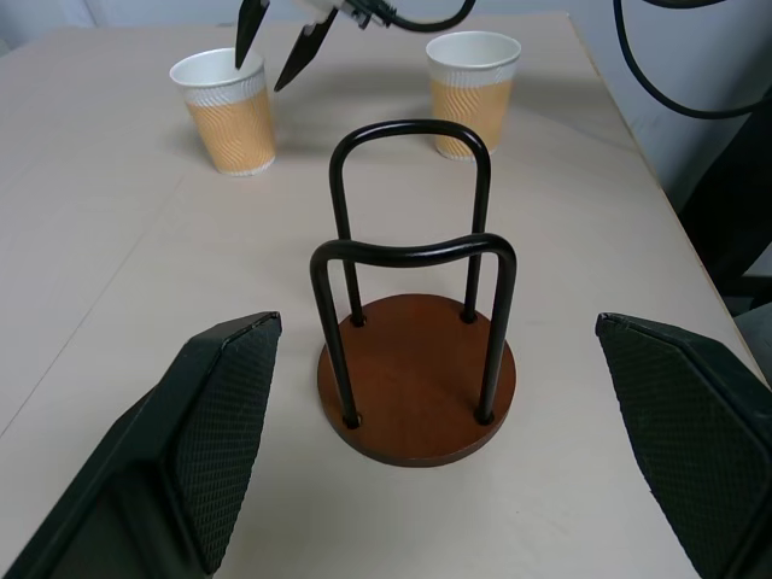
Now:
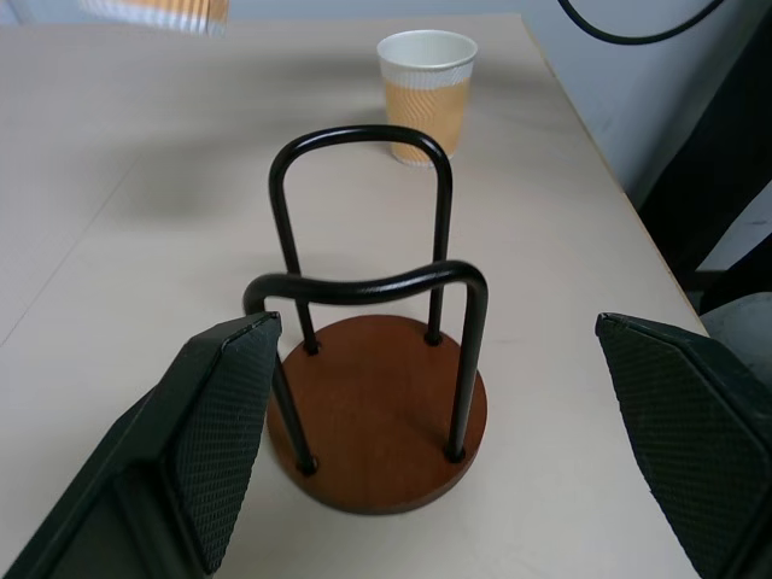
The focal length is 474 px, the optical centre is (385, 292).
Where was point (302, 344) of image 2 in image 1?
[349, 317]
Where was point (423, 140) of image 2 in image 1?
[466, 133]
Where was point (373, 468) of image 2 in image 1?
[410, 426]
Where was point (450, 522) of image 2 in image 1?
[477, 478]
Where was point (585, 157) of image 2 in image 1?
[624, 154]
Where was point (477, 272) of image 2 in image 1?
[507, 244]
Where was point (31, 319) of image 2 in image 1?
[113, 288]
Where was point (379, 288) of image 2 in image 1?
[420, 254]
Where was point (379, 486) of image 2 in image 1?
[415, 441]
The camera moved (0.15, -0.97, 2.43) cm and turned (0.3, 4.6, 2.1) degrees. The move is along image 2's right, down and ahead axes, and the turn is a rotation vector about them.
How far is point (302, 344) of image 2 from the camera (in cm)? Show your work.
Match in image 1: (349, 317)
Lens distortion: small
Corrected for the turn = (349, 317) rotated by (-0.3, -4.6, -2.1) degrees = (311, 322)
Disparity in y = 322 - 344 = -22 px
Pixels from centre = 322 - 292 = 30 px
Depth = (focal length · move down - pixels from centre · move ahead) / disparity = (474 · (-0.97) - 30 · 2.43) / (-22) = (-459.78 - 72.9) / (-22) = -532.68 / (-22) = 24.2 cm
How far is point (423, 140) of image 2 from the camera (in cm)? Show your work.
Match in image 1: (466, 133)
Lens distortion: small
Corrected for the turn = (466, 133) rotated by (-0.3, -4.6, -2.1) degrees = (421, 135)
Disparity in y = 135 - 140 = -5 px, too small to triangulate
Estimated depth ≈ 16.4 cm
